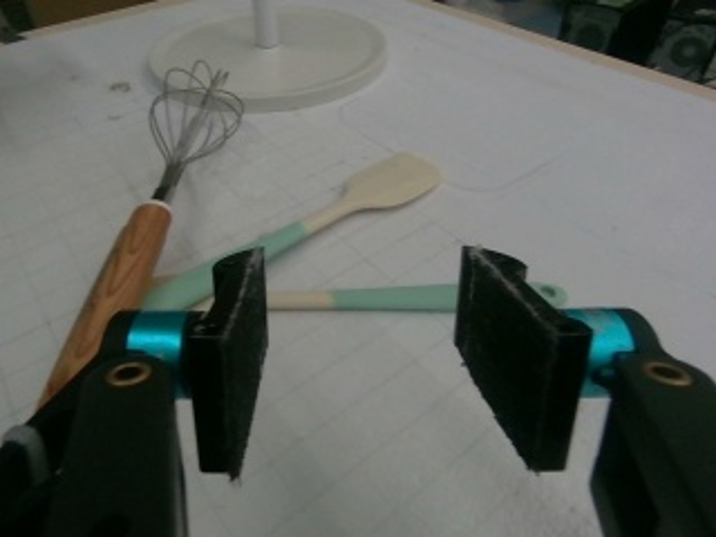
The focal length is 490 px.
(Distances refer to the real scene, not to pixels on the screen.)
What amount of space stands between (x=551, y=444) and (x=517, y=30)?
0.49 meters

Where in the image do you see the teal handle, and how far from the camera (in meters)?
[399, 298], 0.221 meters

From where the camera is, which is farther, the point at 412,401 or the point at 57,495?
the point at 412,401

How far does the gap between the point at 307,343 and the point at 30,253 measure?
162 mm

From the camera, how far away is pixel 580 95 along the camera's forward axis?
15.10 inches

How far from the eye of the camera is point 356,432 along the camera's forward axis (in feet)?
0.59

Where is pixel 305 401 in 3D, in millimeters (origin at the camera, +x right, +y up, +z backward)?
(-21, -52, -189)

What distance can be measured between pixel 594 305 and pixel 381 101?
22.0 cm

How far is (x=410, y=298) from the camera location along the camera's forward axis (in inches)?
8.70

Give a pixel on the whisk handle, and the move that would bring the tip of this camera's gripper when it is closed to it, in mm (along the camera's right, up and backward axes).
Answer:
(108, 294), offset (-93, -3, -64)

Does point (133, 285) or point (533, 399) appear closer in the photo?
point (533, 399)

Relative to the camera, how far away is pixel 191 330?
0.242 feet

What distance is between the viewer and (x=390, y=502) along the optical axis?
0.16 m

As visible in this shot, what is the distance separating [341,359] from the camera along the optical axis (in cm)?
20.4

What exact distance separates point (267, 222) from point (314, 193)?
0.04 meters

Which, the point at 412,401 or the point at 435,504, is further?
the point at 412,401

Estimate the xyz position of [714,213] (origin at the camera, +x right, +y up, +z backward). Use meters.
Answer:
(0.193, 0.030, -0.281)

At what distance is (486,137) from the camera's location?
13.18 inches

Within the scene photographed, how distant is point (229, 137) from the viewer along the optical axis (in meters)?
0.33
